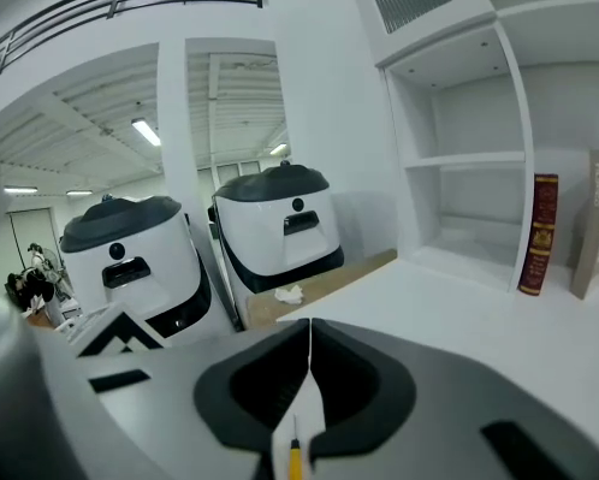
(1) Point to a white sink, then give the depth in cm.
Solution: This photo doesn't show any white sink.
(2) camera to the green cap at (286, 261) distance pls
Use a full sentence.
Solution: I can't find the green cap in this picture.
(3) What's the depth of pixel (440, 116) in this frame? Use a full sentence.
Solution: Measured from the camera, pixel (440, 116) is 39.8cm away.
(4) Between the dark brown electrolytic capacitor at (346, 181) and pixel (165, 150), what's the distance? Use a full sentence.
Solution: I don't see any dark brown electrolytic capacitor in this image.
